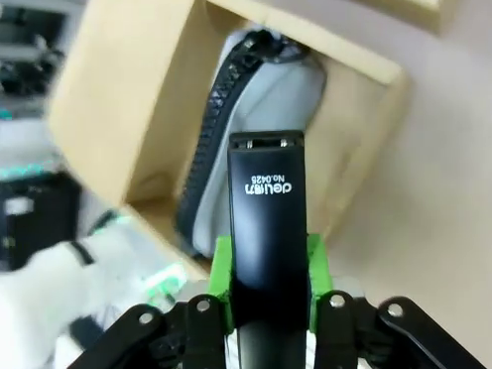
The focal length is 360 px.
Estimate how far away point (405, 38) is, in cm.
28.1
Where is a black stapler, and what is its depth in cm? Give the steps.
Position in the image: (267, 202)
Edges: (232, 260), (307, 258)
Size in the image = √((307 − 232)² + (260 − 258)²) = 75 px
Physical size ≈ 2.6 cm
Depth = focal length × physical size ÷ size in the image = 360 × 2.6 ÷ 75 = 12.5 cm
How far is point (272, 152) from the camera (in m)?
0.123
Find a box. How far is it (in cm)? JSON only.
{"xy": [121, 92], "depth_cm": 34.0}
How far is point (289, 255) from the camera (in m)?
0.122
